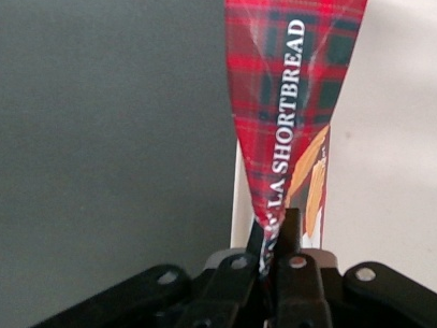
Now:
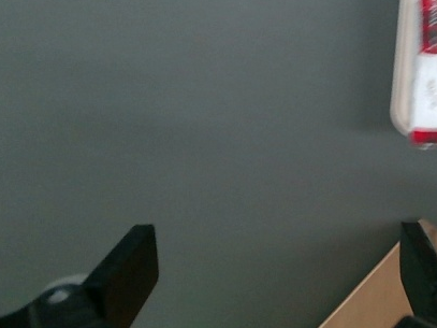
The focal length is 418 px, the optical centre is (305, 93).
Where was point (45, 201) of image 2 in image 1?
out of view
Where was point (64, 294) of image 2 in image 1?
on the gripper
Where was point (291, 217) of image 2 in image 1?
out of view
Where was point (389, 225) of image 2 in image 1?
out of view
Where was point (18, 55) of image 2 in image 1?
out of view
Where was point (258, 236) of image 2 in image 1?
out of view
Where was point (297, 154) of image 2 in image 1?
out of view
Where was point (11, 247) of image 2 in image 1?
out of view
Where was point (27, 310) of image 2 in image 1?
on the gripper
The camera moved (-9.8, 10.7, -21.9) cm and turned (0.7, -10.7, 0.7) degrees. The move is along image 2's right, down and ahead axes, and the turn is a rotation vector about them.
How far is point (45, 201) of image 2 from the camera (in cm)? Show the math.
In image 1: out of view, so can't triangulate
Depth ≈ 61.3 cm
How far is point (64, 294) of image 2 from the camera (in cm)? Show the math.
In image 1: it moves with the camera, so can't triangulate
Depth ≈ 10.3 cm
